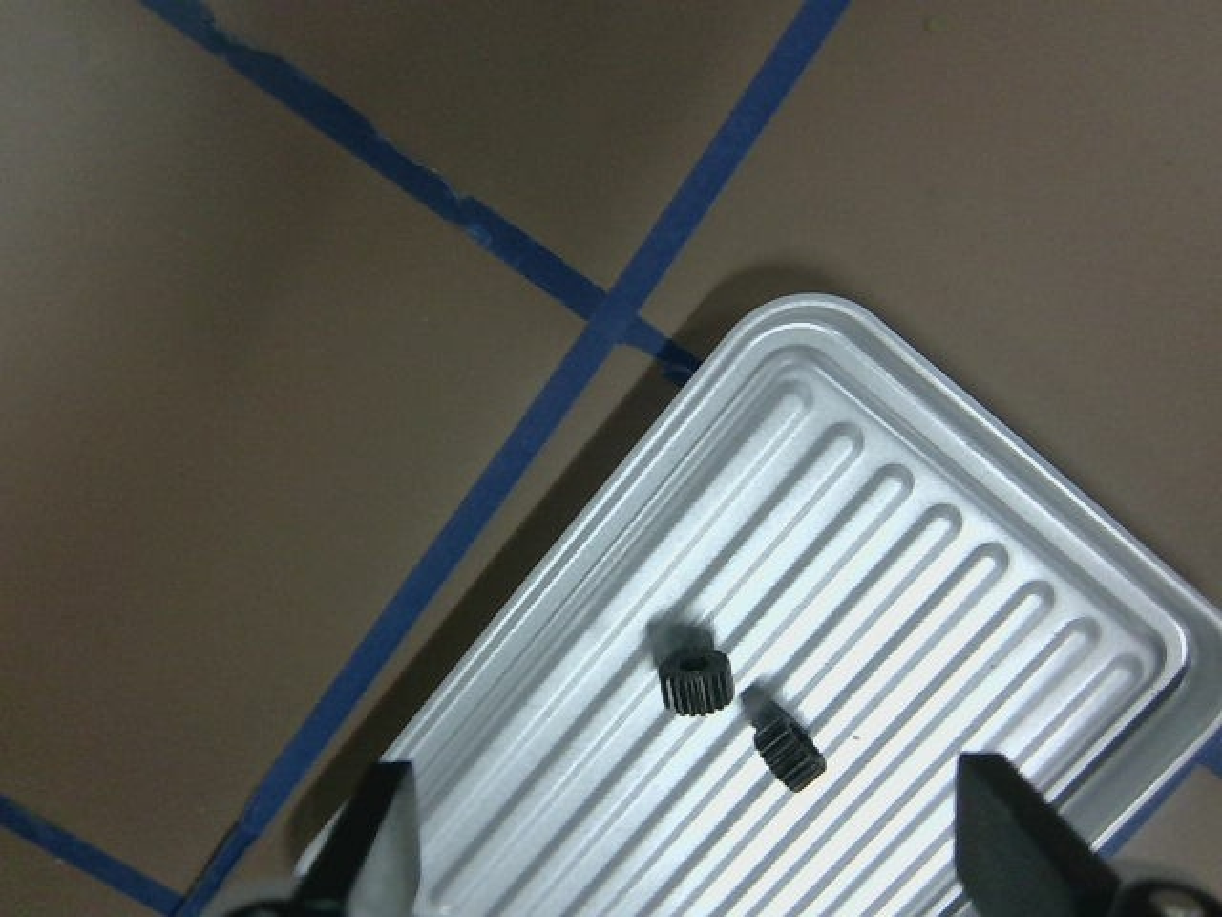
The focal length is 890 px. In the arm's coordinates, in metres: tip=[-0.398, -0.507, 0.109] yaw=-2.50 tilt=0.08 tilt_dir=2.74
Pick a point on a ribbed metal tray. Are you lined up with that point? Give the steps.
Ribbed metal tray: at (892, 568)
Spot straight below the gripper: (640, 584)
Gap right in the picture ≈ 0.078 m
Gap up in the picture ≈ 0.002 m
Picture right, in the arm's axes = (cos(yaw), sin(yaw)) = (cos(-2.50), sin(-2.50)) = (-0.801, -0.598)
Picture up, in the arm's axes = (-sin(yaw), cos(yaw)) = (0.598, -0.801)
Move = gap right * picture right + gap up * picture up = 0.078 * (-0.801, -0.598) + 0.002 * (0.598, -0.801) = (-0.061, -0.048) m
Goal = tip + move = (-0.398, -0.507) + (-0.061, -0.048) = (-0.459, -0.555) m
Distance to move = sqrt((-0.061)^2 + (-0.048)^2) = 0.078 m
Lined up (within 0.02 m)? 0.078 >= 0.02, so no
